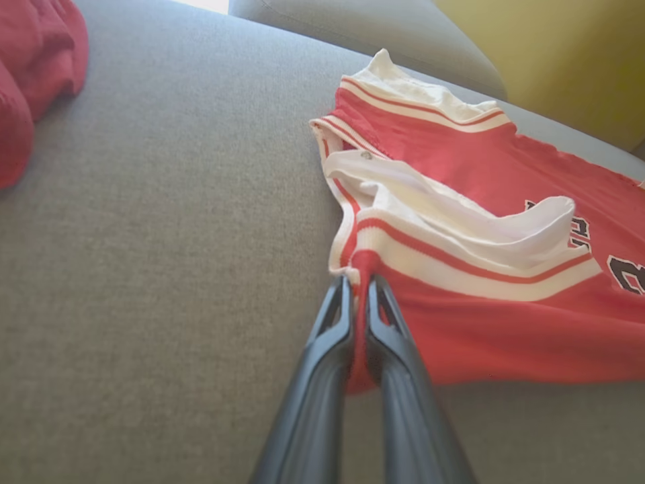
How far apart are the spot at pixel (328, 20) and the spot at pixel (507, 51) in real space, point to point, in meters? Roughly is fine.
I get 0.50 meters.

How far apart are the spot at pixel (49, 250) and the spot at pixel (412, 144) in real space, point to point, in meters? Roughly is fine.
I get 0.21 meters.

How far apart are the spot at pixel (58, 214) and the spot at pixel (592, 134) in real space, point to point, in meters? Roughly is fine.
I get 0.91 meters.

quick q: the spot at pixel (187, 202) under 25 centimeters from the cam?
Yep.

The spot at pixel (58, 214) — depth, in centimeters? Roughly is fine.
Maybe 14 centimeters.

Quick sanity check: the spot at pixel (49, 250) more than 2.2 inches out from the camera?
Yep.

